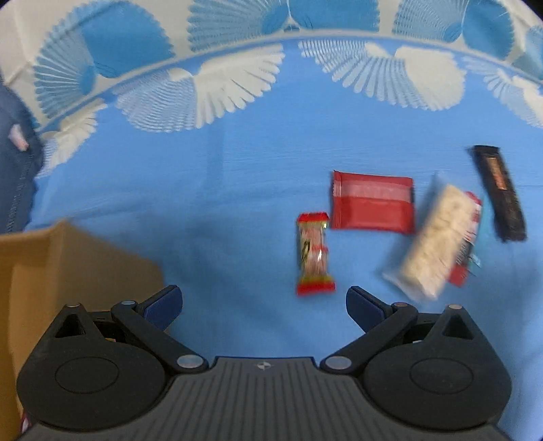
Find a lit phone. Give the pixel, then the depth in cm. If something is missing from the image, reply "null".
null

Which is nearest the camera out of the point at <279, 342> and the cardboard box seen at <68, 271>? If something is missing from the image, reply "null".
Pretty sure it's the cardboard box seen at <68, 271>.

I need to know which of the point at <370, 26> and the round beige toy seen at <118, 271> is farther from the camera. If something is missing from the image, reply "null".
null

